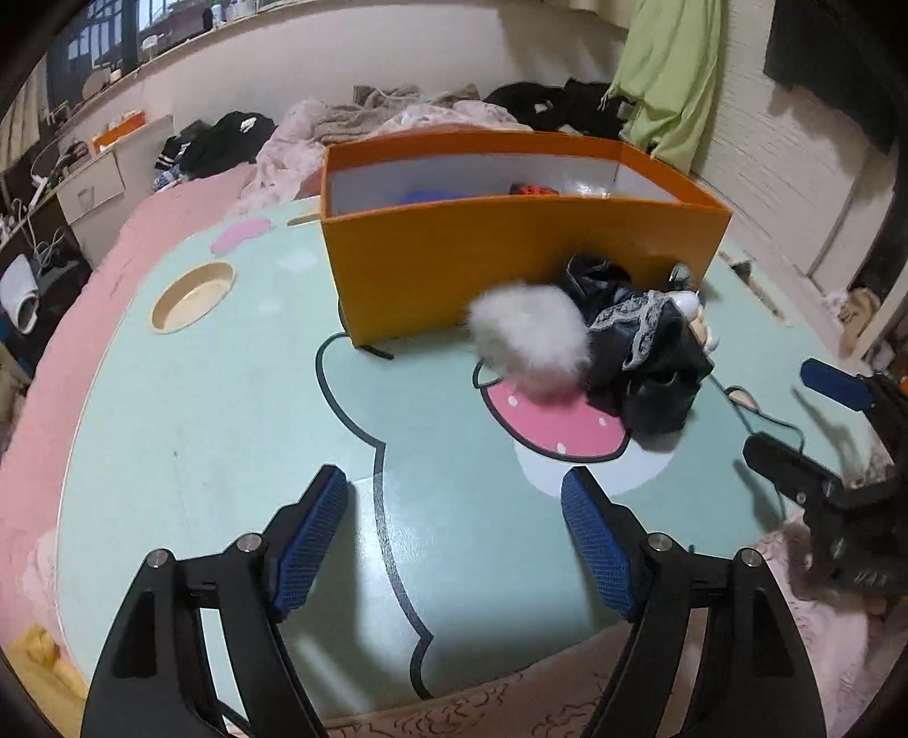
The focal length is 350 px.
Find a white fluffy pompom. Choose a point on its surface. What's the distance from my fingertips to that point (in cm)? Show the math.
Where the fingertips would meet: at (451, 473), depth ≈ 13.1 cm
White fluffy pompom: at (527, 335), depth ≈ 13.4 cm
Ahead = object depth - fingertip depth = 13.4 - 13.1 = 0.3 cm
Right of the fingertips ≈ 3.0 cm
Down from the fingertips ≈ -5.3 cm
Straight-line distance = sqrt(ahead^2 + right^2 + down^2) = sqrt(0.3^2 + 3.0^2 + (-5.3)^2) = 6.1 cm
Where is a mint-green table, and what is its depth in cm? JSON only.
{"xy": [198, 397], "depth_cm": 14.1}
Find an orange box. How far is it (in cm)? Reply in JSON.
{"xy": [527, 266], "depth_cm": 14.9}
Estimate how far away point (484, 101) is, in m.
0.89
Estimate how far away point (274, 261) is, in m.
0.20
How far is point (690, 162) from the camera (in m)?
0.68
